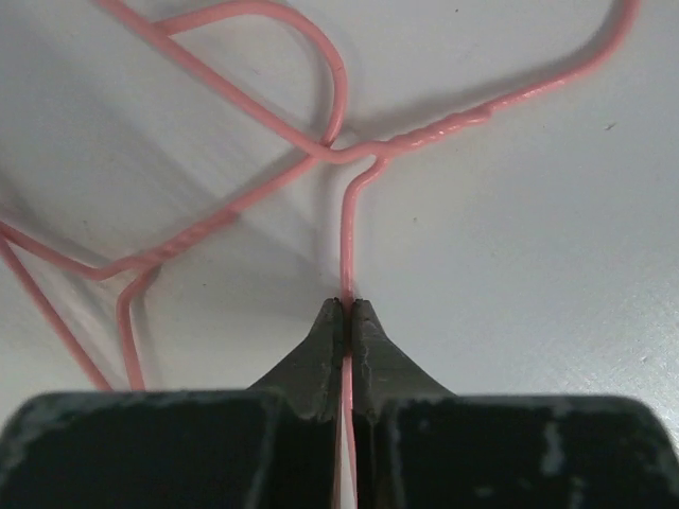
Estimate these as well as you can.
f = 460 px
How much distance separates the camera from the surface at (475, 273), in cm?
Looks like 15 centimeters.

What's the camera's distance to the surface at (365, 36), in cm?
I'd say 14 centimeters.

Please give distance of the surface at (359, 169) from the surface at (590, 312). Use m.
Roughly 0.09 meters.

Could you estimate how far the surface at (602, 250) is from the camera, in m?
The camera is 0.14 meters from the surface at (602, 250).

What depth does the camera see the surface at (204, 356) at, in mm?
The depth is 161 millimeters.

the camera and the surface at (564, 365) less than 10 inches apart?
Yep

